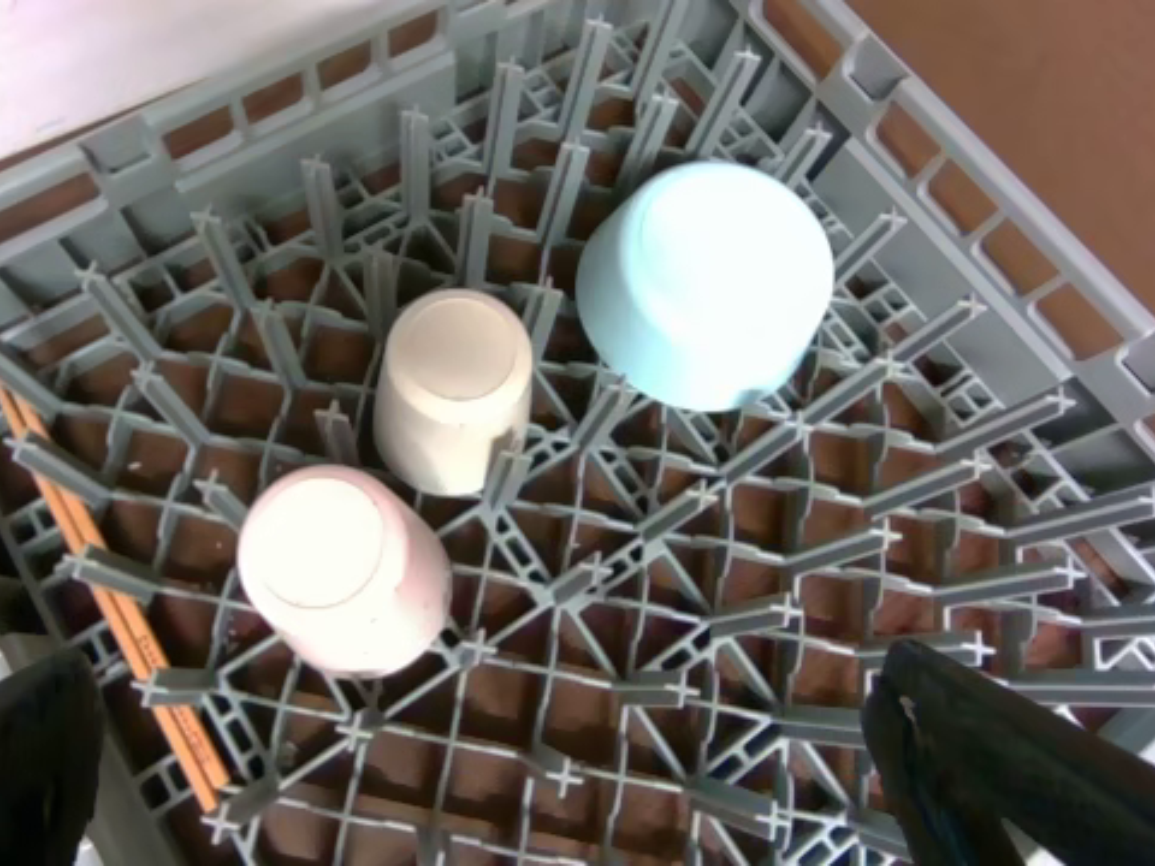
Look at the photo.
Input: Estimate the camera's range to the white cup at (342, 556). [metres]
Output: 0.252
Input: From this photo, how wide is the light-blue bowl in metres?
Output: 0.111
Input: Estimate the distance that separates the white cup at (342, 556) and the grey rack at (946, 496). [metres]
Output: 0.313
